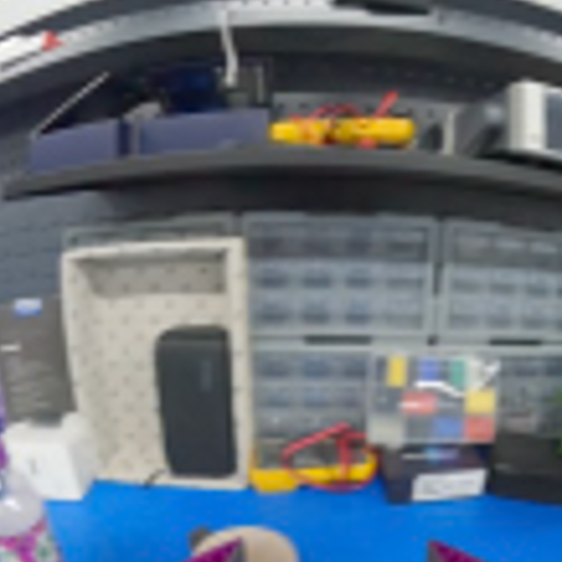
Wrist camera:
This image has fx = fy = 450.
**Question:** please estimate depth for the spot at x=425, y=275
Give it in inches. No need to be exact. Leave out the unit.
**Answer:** 25

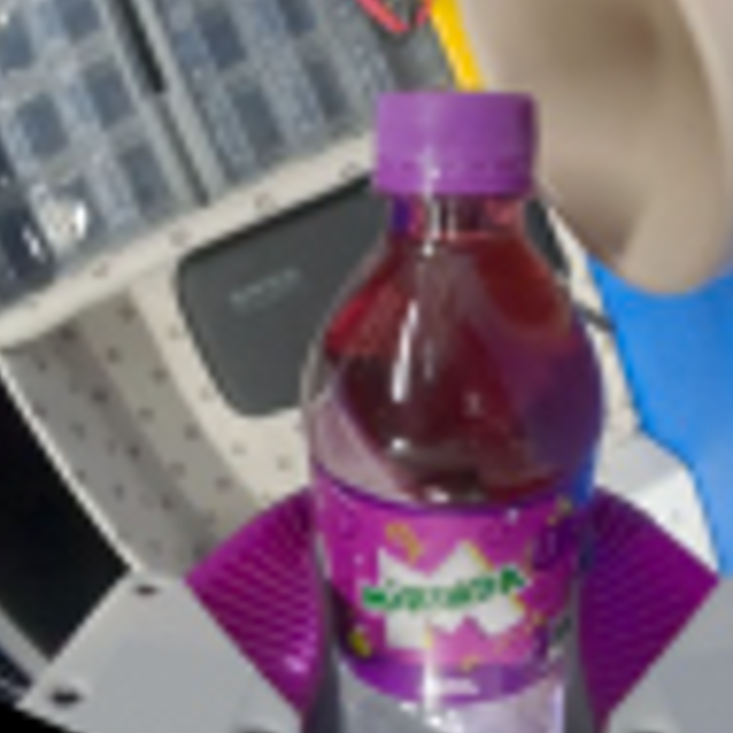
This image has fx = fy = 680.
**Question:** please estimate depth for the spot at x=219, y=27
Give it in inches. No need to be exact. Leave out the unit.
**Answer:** 15

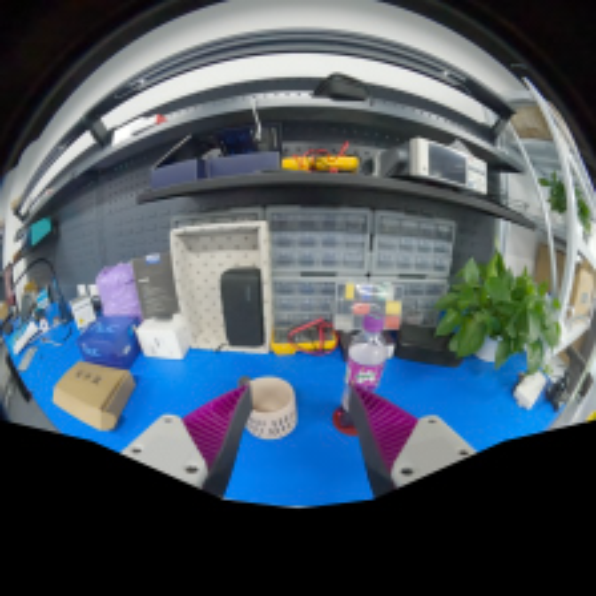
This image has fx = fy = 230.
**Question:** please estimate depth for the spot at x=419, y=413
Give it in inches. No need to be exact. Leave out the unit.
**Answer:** 16

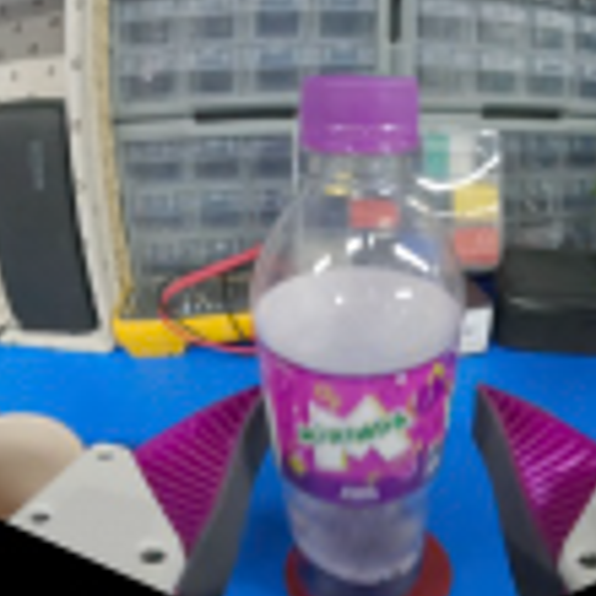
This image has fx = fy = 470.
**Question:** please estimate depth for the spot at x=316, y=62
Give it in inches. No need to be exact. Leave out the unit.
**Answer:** 16

